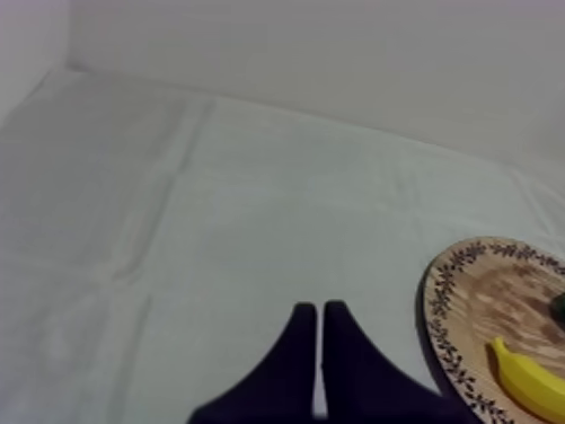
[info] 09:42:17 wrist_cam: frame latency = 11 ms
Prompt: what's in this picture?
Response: a pale, creased surface seen from above, with the dark tips of a gripper at the bottom and part of a round patterned plate-like item holding a yellow object on the right.

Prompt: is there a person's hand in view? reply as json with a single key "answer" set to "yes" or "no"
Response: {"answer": "no"}

Prompt: distance from camera to the spot at column 131, row 33? A rough figure will do. Answer in a sentence.
Response: The distance between the camera and the spot at column 131, row 33 comes out to 63 centimetres.

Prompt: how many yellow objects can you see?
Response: there is one yellow object.

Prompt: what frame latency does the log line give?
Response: 11 ms

Prompt: Determine whether the point @ column 483, row 294 or the spot at column 354, row 109 is closer to the camera. Answer in a sentence.
Response: Looking at the point @ column 483, row 294 and the spot at column 354, row 109, the camera sits closer to the point @ column 483, row 294.

